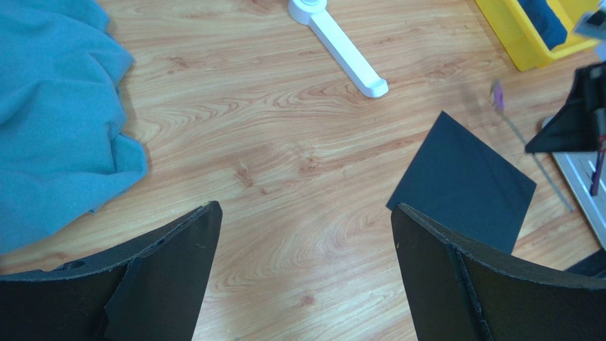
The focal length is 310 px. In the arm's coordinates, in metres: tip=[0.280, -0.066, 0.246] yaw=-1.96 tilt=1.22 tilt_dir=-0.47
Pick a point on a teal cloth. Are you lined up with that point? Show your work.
Teal cloth: at (72, 164)
Where the gripper would land if lowered vertically: (264, 253)
Offset right in the image ≈ -0.202 m
Offset up in the image ≈ 0.077 m
Image right, in the arm's axes = (cos(yaw), sin(yaw)) = (cos(-1.96), sin(-1.96)) = (-0.379, -0.925)
Image up, in the arm's axes = (-sin(yaw), cos(yaw)) = (0.925, -0.379)
Move = offset right × image right + offset up × image up = -0.202 × (-0.379, -0.925) + 0.077 × (0.925, -0.379) = (0.148, 0.158) m
Target = tip + move = (0.280, -0.066) + (0.148, 0.158) = (0.428, 0.092) m
Distance to move = √(0.148² + 0.158²) = 0.216 m
Lined up (within 0.02 m)? 0.216 ≥ 0.02, so no
